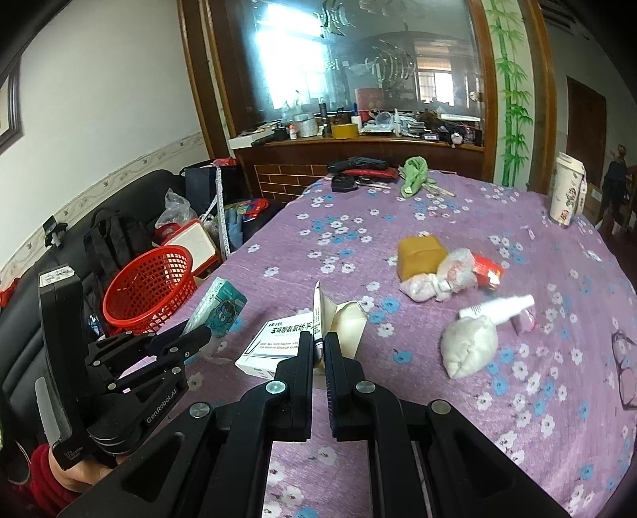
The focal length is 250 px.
[request] Tell me how much more distant the point at column 409, row 80 is than the point at column 444, row 320.
A. 131.2 cm B. 75.6 cm C. 43.6 cm
[reply] C. 43.6 cm
[request] Can you tell how far the point at column 115, row 265 is from the camera?
A. 73.8 cm B. 49.7 cm
[reply] A. 73.8 cm
[request] In this picture, how far from the camera is the point at column 466, row 106?
A. 65.6 cm B. 35.1 cm
[reply] A. 65.6 cm
[request] Along the viewing direction, how far away is the point at column 345, row 462?
A. 28.5 cm B. 16.7 cm
[reply] B. 16.7 cm
[request] Where along the depth axis is the point at column 430, row 337, counting from the camera?
A. 14.1 cm B. 25.4 cm
[reply] B. 25.4 cm
[request] Camera distance of the point at column 345, row 186?
A. 41.8 cm B. 59.8 cm C. 29.3 cm D. 85.5 cm
[reply] B. 59.8 cm
[request] Tell me how far it is between the point at column 409, row 80 and the point at column 466, row 106.
A. 25.4 cm B. 14.1 cm C. 45.7 cm
[reply] A. 25.4 cm
